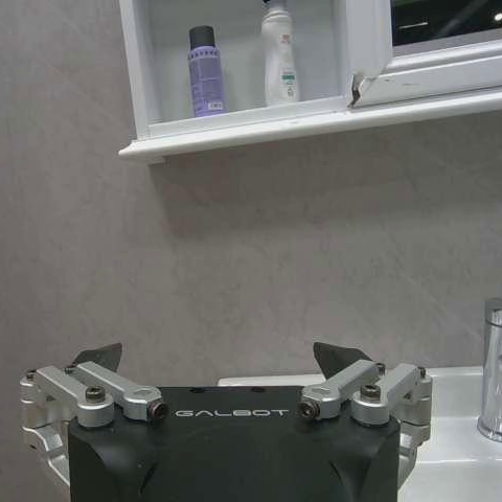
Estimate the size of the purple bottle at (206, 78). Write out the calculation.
Real span ~ 12.0 cm
Edges: (200, 26), (210, 114)
Span in the image = sqrt((210 - 200)**2 + (114 - 26)**2) = 89 px
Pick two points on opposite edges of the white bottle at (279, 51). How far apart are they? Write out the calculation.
Real span ~ 3.5 cm
Edges: (265, 53), (291, 51)
Span in the image = sqrt((291 - 265)**2 + (53 - 51)**2) = 26 px
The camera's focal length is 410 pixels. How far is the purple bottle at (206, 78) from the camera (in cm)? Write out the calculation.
Distance from the camera = focal length * real span / span in the image = 410 * 12.0 / 89 = 55.3 cm
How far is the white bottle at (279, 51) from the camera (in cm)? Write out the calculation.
Distance from the camera = focal length * real span / span in the image = 410 * 3.5 / 26 = 55.2 cm
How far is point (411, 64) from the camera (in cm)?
45.1
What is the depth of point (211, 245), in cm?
64.0
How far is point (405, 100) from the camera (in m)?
0.468
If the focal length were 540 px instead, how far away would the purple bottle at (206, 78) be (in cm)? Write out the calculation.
Distance from the camera = focal length * real span / span in the image = 540 * 12.0 / 89 = 72.8 cm
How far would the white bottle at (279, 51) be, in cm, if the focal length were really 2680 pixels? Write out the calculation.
Distance from the camera = focal length * real span / span in the image = 2680 * 3.5 / 26 = 360.8 cm
